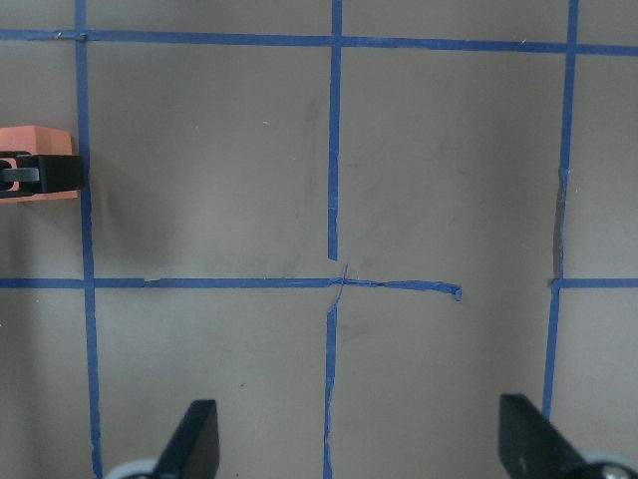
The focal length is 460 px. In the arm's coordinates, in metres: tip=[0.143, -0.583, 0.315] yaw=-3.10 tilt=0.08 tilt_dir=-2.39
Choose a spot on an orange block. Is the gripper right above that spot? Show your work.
Orange block: pixel (38, 140)
Going straight down, the gripper lands at: (317, 281)
Error right in the image ≈ -0.235 m
Error up in the image ≈ 0.138 m
Image right, in the arm's axes = (cos(yaw), sin(yaw)) = (cos(-3.10), sin(-3.10)) = (-0.999, -0.042)
Image up, in the arm's axes = (-sin(yaw), cos(yaw)) = (0.042, -0.999)
Move = error right × image right + error up × image up = -0.235 × (-0.999, -0.042) + 0.138 × (0.042, -0.999) = (0.241, -0.128) m
Goal = tip + move = (0.143, -0.583) + (0.241, -0.128) = (0.384, -0.711) m
Length of the move = √(0.241² + (-0.128)²) = 0.273 m
Lined up (within 0.02 m)? 0.273 ≥ 0.02, so no
